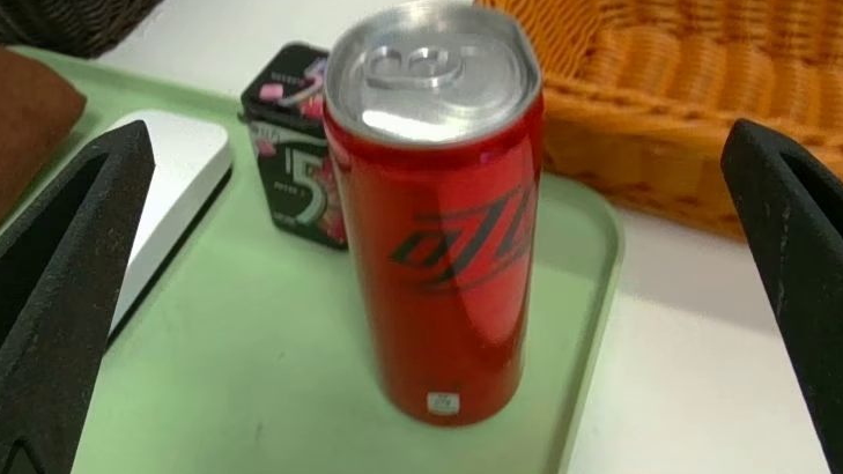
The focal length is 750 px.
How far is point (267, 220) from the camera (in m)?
0.350
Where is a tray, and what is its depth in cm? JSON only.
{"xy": [258, 468], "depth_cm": 26.7}
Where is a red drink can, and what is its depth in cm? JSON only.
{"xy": [434, 83], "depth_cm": 17.9}
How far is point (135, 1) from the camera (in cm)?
46.0
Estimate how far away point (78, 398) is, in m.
0.095
